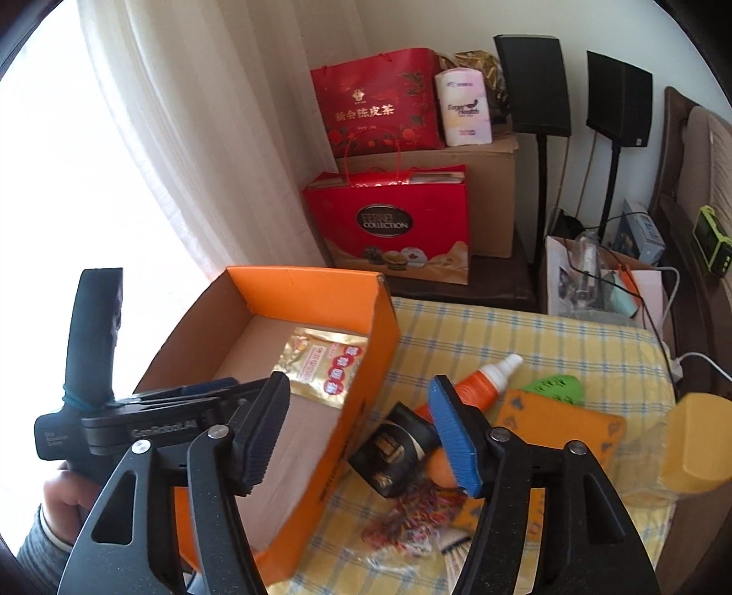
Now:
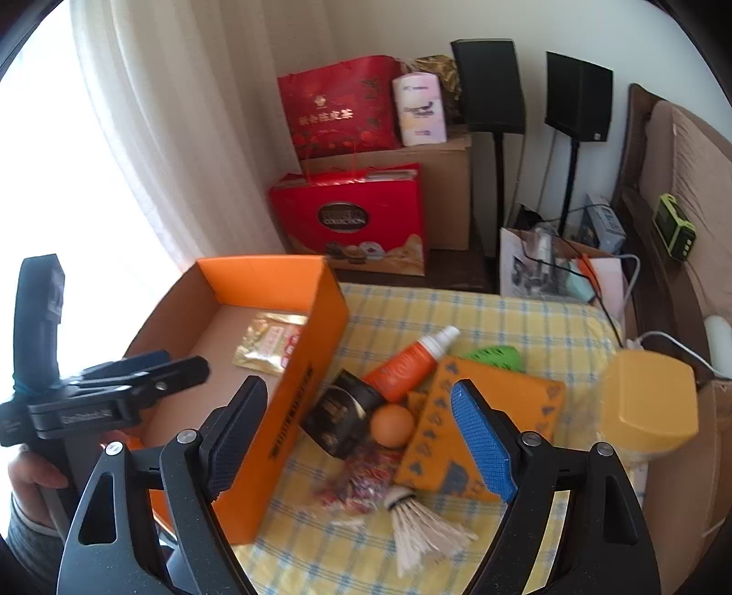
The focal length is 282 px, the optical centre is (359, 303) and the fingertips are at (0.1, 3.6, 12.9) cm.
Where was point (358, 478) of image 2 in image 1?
[412, 520]
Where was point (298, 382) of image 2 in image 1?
[353, 419]
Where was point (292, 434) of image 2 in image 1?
[339, 471]
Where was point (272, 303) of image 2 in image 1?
[313, 318]
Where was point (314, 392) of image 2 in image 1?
[363, 424]
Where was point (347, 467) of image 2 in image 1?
[399, 508]
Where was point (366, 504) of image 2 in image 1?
[421, 549]
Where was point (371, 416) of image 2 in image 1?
[429, 455]
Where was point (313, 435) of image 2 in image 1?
[364, 474]
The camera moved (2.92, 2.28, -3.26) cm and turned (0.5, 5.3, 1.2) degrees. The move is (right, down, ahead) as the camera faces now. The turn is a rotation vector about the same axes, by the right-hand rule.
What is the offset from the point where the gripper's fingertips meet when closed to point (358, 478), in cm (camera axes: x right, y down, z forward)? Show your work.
Match in image 1: (412, 520)
Lens distortion: too large to triangulate
Depth by eye ≈ 19.4 cm
Right of the camera ≈ -0.1 cm
Down from the camera ≈ 13.9 cm
From the fingertips = (right, down, depth) - fingertips = (-0.1, 13.9, 19.4) - (0.1, 3.6, 12.9) = (-0.2, 10.3, 6.5) cm
Between the fingers? no
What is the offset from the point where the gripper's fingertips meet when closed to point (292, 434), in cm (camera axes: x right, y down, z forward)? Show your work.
Match in image 1: (339, 471)
Lens distortion: too large to triangulate
Depth by eye ≈ 23.5 cm
Right of the camera ≈ -6.2 cm
Down from the camera ≈ 12.1 cm
From the fingertips = (right, down, depth) - fingertips = (-6.2, 12.1, 23.5) - (0.1, 3.6, 12.9) = (-6.3, 8.5, 10.6) cm
Between the fingers? no
